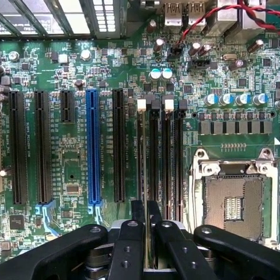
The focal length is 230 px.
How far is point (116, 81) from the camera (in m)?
0.189
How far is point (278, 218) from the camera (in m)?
0.195
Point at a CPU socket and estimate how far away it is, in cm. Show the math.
Position in the image: (232, 204)
Endpoints: (188, 199), (277, 198)
Apparent size = √((277 − 188)² + (199 − 198)²) = 89 px
True size ≈ 7.7 cm
Depth = focal length × true size / apparent size = 230 × 7.7 / 89 = 19.9 cm
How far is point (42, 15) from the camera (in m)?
0.152
